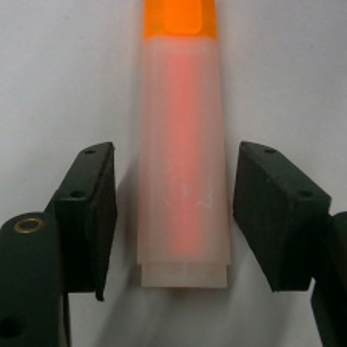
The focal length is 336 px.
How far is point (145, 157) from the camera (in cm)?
9.7
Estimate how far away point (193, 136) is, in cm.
9.7
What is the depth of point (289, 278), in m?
0.074
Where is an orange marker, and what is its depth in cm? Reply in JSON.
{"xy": [181, 154], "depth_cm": 9.5}
